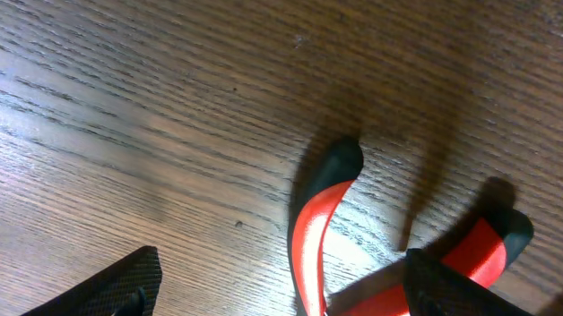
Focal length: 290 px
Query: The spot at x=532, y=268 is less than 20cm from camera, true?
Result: yes
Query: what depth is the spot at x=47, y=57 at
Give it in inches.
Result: About 3.5in from the camera.
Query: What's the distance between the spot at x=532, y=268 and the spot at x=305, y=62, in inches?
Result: About 4.3in apart.
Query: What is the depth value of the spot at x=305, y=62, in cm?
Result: 8.2cm, roughly.
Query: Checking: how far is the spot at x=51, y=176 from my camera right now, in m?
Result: 0.106m.
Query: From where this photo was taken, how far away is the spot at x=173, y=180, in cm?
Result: I'd say 10.1cm.
